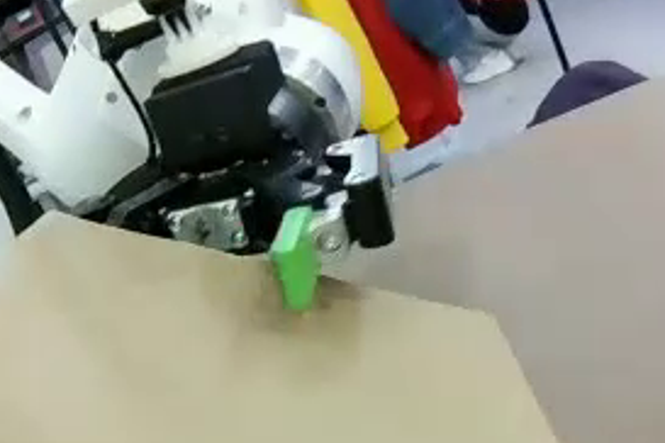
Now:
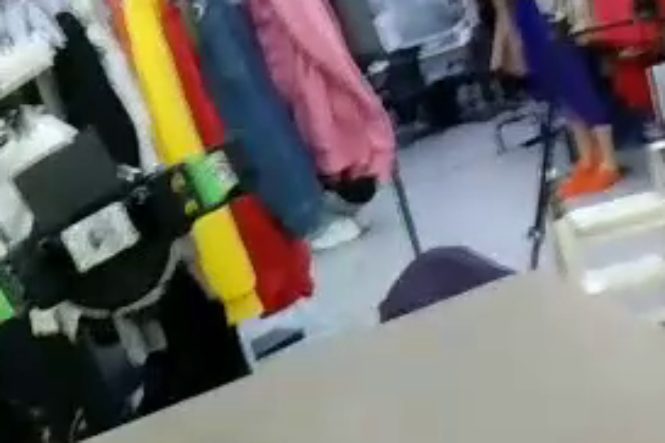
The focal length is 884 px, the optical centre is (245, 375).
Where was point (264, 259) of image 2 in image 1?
[407, 87]
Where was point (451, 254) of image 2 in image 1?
[599, 68]
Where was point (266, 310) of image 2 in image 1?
[412, 140]
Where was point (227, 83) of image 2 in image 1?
out of view
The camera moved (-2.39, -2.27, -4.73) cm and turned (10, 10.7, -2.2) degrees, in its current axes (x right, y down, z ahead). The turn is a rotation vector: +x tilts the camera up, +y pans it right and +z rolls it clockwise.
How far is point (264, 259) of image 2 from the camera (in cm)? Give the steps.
Match in image 1: (407, 87)
Lens distortion: too large to triangulate
Depth by eye ≈ 179.4 cm
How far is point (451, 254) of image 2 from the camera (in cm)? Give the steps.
Match in image 1: (599, 68)
Lens distortion: too large to triangulate
Depth by eye ≈ 134.6 cm
